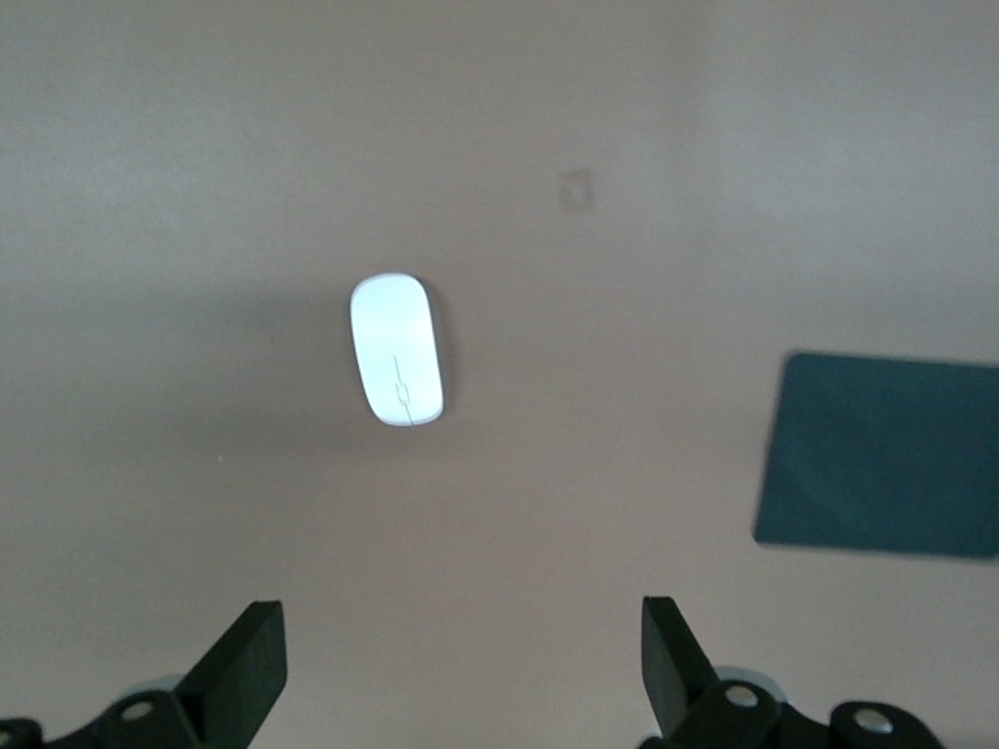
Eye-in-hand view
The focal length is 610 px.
- Tell me if the white mouse would slide into a 3 centimeters opening without touching the sides. (yes/no)
= no
- What's the physical length of the white mouse in centimeters? Roughly is fine. Number only.
= 12
- i need the depth for the white mouse
Answer in centimeters. Roughly is fine. Number only.
= 44
